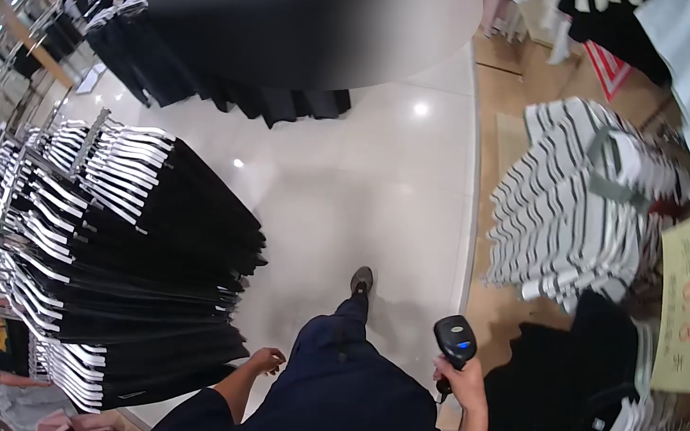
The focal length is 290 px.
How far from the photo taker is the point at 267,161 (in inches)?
74.87

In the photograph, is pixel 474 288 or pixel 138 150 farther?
pixel 474 288

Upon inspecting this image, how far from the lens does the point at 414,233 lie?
1668 millimetres

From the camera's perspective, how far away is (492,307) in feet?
4.272

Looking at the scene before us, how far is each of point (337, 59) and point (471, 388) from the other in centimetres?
193.3

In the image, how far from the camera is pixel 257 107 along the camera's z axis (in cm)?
187.5

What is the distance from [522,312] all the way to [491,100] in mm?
1361

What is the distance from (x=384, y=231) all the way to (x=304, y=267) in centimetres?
50.2

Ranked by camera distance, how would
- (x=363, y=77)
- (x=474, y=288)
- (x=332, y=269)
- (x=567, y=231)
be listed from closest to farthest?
(x=567, y=231), (x=474, y=288), (x=332, y=269), (x=363, y=77)

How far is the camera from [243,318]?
1.504m

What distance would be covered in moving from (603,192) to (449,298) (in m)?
1.169

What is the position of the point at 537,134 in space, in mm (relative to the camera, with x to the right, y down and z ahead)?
(626, -251, 750)

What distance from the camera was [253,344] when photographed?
1449 mm

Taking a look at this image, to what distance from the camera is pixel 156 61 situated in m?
1.657

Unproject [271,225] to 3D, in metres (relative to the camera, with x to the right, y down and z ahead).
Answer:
(-0.449, 0.065, 1.719)

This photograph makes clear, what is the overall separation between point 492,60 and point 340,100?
1.266 metres

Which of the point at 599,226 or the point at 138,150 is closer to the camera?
the point at 599,226

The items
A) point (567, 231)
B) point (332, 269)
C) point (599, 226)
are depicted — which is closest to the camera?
point (599, 226)

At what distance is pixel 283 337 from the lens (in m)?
1.452

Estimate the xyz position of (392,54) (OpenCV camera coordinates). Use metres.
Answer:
(0.359, -1.183, 1.863)

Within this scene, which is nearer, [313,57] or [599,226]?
[599,226]

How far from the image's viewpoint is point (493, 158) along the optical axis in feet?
4.974

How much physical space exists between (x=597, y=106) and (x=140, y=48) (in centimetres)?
266.4
